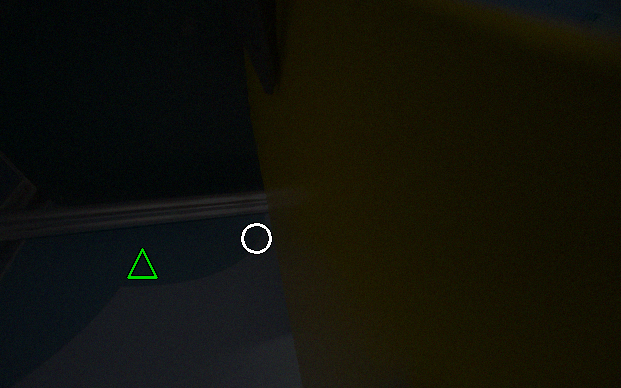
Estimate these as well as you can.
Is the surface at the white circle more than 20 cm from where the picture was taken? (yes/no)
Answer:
yes
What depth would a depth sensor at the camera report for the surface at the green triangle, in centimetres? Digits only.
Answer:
36.9
